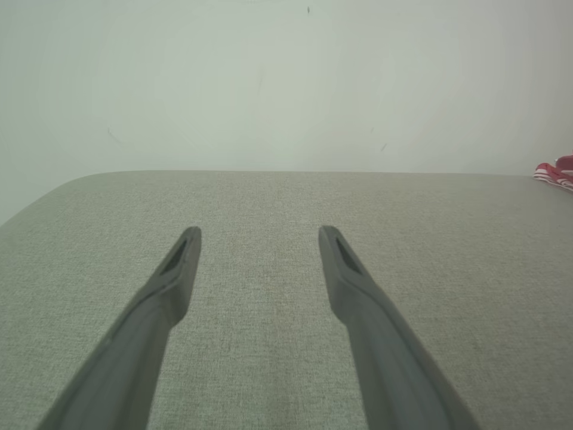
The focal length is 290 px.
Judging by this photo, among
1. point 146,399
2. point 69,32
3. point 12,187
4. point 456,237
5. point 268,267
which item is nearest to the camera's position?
point 146,399

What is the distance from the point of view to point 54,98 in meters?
0.567

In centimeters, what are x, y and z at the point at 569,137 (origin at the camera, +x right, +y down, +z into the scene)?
(65.3, -18.0, 71.1)

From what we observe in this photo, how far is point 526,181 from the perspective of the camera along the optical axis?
519 millimetres

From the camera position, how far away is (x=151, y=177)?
46.3cm

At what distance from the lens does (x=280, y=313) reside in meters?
0.229

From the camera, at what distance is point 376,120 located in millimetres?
660

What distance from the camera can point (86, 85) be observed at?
0.564 m

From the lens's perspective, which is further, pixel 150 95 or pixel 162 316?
pixel 150 95

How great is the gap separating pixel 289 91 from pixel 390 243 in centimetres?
43.0

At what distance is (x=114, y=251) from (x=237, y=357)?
0.177m

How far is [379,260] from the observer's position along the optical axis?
28.9 cm

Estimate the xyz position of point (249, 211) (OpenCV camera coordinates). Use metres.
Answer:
(-0.045, -0.004, 0.355)

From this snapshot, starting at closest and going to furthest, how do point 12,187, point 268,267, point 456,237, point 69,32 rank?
1. point 268,267
2. point 456,237
3. point 69,32
4. point 12,187

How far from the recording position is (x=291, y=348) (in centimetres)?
20.7

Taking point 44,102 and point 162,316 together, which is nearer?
point 162,316

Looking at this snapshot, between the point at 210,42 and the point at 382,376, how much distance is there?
2.112 feet

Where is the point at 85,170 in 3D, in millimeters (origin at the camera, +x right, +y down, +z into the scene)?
(-473, -106, 638)

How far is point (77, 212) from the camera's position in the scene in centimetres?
34.9

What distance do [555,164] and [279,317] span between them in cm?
56.5

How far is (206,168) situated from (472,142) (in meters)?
0.608

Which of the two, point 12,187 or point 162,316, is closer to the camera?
point 162,316

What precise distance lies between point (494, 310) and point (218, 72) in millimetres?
588
